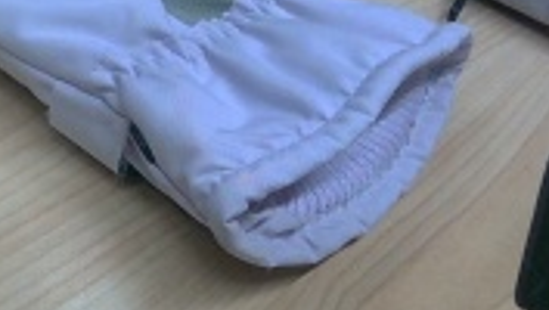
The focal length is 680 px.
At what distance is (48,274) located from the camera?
0.496 ft

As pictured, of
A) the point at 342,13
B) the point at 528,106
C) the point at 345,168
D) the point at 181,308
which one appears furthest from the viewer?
the point at 528,106

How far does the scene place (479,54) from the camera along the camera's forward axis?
273 mm

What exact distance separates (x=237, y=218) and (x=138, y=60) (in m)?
0.053

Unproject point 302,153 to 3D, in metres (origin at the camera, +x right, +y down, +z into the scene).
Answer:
(0.006, 0.000, 0.164)

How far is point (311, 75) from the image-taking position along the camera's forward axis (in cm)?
18.6

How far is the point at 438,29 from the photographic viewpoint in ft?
0.676

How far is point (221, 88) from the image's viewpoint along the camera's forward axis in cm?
17.9

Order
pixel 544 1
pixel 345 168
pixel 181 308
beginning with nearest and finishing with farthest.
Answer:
pixel 181 308
pixel 345 168
pixel 544 1

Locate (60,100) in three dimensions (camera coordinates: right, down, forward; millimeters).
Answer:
(-58, -15, 176)

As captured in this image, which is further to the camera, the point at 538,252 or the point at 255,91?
the point at 255,91

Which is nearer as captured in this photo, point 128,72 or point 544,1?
point 128,72

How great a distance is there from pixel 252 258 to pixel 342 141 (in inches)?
1.49

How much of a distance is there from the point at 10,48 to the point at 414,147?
11.8 centimetres

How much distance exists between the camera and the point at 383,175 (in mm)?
193

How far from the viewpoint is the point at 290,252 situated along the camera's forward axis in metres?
0.164

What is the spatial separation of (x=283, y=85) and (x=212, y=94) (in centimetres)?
2.0

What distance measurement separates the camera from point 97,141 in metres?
0.174

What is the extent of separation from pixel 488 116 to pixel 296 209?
4.01 inches

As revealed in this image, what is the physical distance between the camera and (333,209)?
177mm

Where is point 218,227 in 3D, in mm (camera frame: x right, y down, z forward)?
(-13, 16, 150)

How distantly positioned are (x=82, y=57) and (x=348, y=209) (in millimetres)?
80

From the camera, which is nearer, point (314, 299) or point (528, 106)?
point (314, 299)
